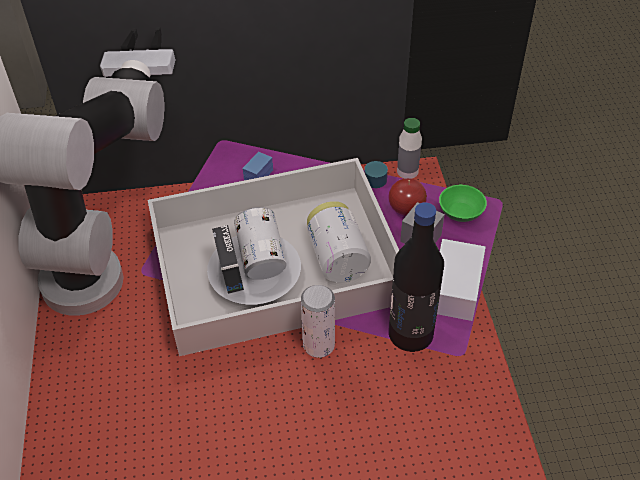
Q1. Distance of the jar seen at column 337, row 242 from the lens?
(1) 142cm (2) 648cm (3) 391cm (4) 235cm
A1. (1)

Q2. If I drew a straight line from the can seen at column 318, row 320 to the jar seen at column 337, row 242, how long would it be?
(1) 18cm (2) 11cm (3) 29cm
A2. (1)

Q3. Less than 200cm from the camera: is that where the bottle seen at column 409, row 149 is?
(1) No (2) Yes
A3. (2)

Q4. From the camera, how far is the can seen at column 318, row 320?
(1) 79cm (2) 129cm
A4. (2)

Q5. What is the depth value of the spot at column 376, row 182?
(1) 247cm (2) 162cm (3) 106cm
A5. (2)

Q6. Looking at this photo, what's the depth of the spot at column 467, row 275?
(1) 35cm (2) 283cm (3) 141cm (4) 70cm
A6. (3)

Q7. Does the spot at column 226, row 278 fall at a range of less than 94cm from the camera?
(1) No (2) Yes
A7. (1)

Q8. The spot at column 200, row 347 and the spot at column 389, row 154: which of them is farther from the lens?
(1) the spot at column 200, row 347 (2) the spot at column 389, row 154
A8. (2)

